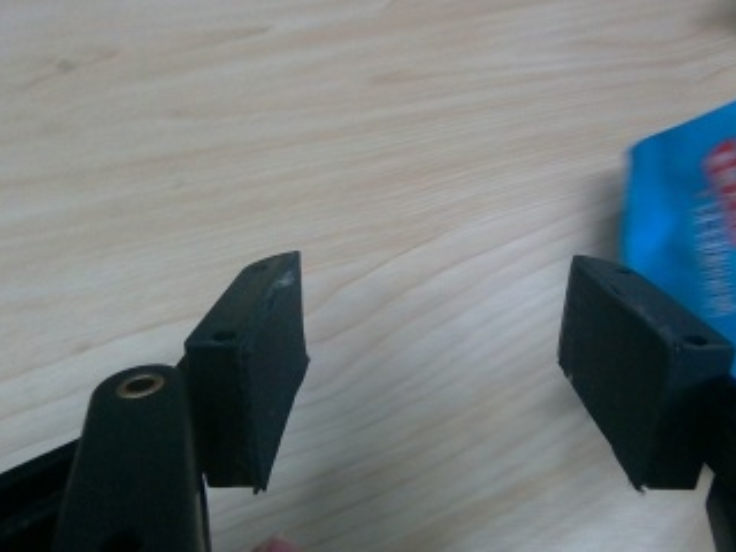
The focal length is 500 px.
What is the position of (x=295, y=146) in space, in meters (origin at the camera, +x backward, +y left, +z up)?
(-0.207, 0.030, 0.054)

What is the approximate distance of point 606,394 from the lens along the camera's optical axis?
8.5cm

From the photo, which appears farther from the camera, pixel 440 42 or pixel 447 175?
pixel 440 42

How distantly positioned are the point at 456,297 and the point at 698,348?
107 mm

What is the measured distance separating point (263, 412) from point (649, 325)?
6.0 centimetres

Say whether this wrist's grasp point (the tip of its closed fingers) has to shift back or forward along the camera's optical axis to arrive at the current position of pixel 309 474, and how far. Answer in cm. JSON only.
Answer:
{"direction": "forward", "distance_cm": 2.6}

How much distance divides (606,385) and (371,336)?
0.088 metres

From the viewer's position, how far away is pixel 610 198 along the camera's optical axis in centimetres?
20.3

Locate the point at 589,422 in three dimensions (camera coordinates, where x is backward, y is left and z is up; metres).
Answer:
(-0.151, -0.069, -0.045)

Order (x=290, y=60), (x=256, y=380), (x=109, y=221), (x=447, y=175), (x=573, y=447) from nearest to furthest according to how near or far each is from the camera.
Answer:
(x=256, y=380)
(x=573, y=447)
(x=109, y=221)
(x=447, y=175)
(x=290, y=60)

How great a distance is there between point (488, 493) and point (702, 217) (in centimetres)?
10.3

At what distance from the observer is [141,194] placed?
0.189 metres

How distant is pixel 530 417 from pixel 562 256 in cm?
6.5

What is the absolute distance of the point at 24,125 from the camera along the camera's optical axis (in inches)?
8.06

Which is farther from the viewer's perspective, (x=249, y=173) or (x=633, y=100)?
(x=633, y=100)

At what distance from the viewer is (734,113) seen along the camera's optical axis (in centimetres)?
15.4

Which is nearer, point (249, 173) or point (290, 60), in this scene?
point (249, 173)

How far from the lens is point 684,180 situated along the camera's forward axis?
6.21 inches

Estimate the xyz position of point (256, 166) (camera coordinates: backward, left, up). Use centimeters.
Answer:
(-20.0, 4.4, 4.3)

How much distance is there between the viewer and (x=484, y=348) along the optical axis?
163 millimetres

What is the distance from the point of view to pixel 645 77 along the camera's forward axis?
250 millimetres

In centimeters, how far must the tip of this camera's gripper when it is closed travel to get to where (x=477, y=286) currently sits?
6.7

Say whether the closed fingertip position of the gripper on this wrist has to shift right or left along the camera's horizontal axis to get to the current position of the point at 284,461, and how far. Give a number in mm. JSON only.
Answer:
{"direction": "left", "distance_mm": 38}

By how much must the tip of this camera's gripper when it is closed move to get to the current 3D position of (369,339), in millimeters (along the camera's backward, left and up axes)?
(-49, 14, -13)

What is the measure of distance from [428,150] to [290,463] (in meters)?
0.136

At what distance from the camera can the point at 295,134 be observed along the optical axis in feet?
0.693

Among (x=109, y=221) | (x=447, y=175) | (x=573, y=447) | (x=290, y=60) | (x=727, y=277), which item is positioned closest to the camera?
(x=727, y=277)
